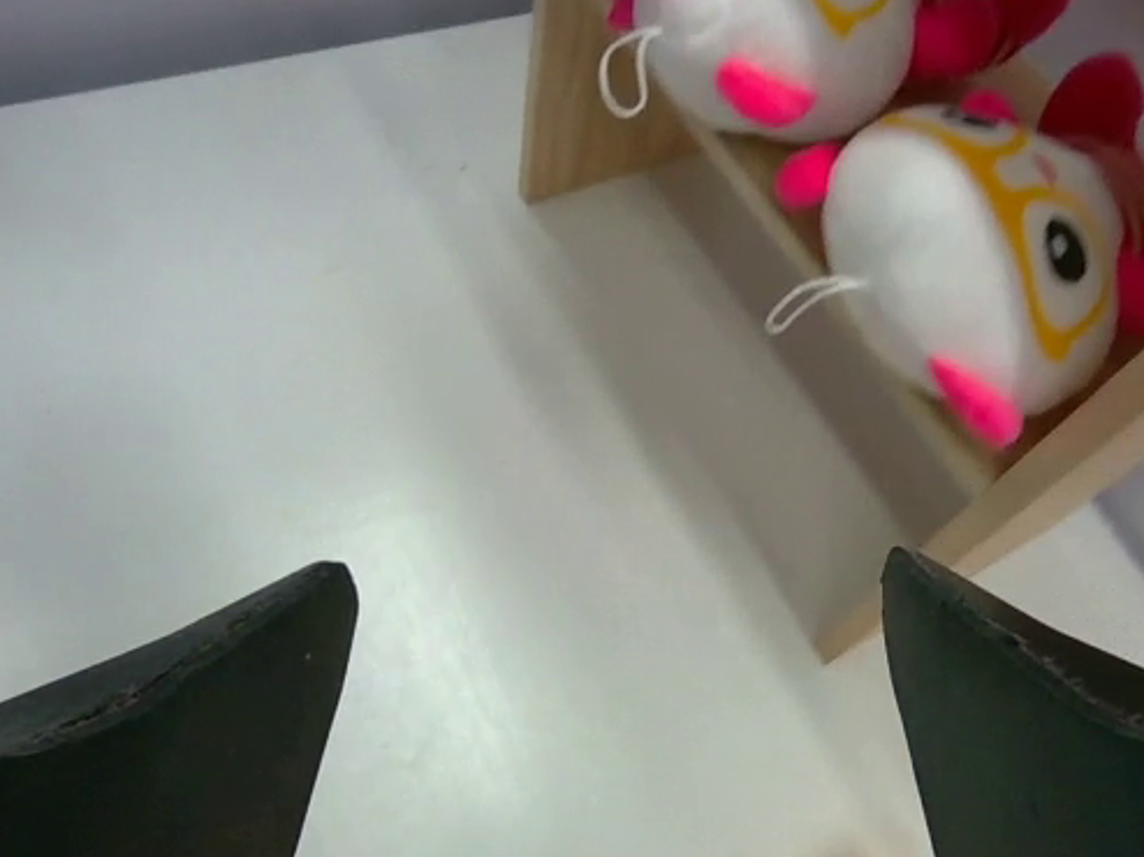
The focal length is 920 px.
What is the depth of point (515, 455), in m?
0.565
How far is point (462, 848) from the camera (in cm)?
45.5
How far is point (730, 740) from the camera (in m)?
0.506
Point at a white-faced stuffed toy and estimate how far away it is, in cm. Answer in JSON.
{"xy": [971, 230], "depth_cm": 30.6}
